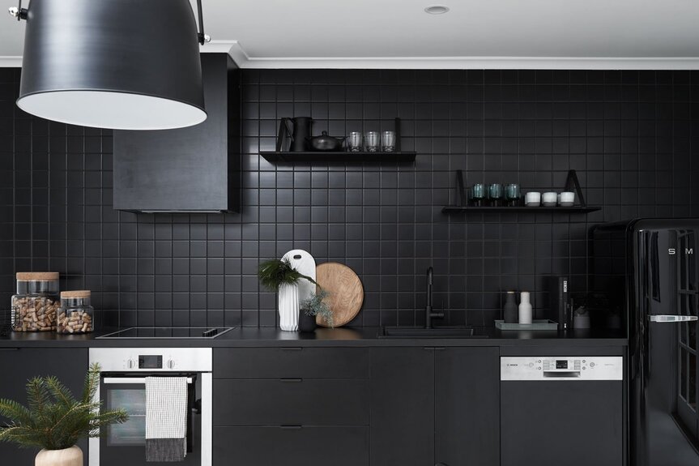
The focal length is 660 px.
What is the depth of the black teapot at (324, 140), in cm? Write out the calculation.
Edges: (308, 140), (344, 140)
True size ≈ 20.9 cm
Apparent size = 344 − 308 = 36 px
Depth = focal length × true size / apparent size = 660 × 20.9 / 36 = 383.2 cm
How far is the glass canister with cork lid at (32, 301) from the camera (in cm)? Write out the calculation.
Edges: (35, 272), (35, 332)
True size ≈ 34.5 cm
Apparent size = 332 − 272 = 60 px
Depth = focal length × true size / apparent size = 660 × 34.5 / 60 = 379.5 cm
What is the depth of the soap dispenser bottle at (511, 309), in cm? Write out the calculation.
Edges: (510, 290), (510, 323)
True size ≈ 19.5 cm
Apparent size = 323 − 290 = 33 px
Depth = focal length × true size / apparent size = 660 × 19.5 / 33 = 390.0 cm
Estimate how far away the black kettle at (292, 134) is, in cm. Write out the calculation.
Edges: (276, 134), (312, 134)
True size ≈ 20.6 cm
Apparent size = 312 − 276 = 36 px
Depth = focal length × true size / apparent size = 660 × 20.6 / 36 = 377.7 cm
